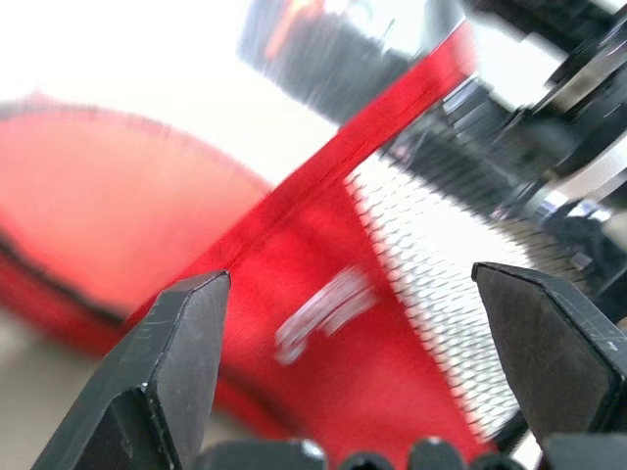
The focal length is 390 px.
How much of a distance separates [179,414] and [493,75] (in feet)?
0.511

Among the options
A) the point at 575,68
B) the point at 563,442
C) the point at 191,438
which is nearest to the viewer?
the point at 563,442

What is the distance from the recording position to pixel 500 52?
148 millimetres

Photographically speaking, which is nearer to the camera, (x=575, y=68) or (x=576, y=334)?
(x=576, y=334)

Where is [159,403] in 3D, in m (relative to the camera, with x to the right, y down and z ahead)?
(-0.024, 0.026, 0.060)

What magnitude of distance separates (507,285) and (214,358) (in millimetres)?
72

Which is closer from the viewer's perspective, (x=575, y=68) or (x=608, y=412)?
(x=608, y=412)

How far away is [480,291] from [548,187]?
2.93 inches

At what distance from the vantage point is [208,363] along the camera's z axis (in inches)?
3.38

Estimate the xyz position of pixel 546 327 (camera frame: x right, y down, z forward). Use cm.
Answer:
(4.6, 1.8, 7.5)

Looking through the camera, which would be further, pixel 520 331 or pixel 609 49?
pixel 609 49

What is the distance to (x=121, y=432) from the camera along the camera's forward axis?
5.7 cm

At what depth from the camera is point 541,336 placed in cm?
7.7

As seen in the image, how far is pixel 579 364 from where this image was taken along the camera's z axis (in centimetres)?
6.6

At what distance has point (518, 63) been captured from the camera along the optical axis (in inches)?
5.74

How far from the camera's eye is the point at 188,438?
0.071 m

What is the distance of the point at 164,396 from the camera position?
0.202 ft

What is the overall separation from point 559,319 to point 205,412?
73mm

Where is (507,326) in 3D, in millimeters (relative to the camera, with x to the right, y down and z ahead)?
(46, 22, 91)

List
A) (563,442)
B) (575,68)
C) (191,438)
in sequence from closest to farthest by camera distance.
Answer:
1. (563,442)
2. (191,438)
3. (575,68)

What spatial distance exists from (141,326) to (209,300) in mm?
20

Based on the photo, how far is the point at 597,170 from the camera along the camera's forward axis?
0.139 m
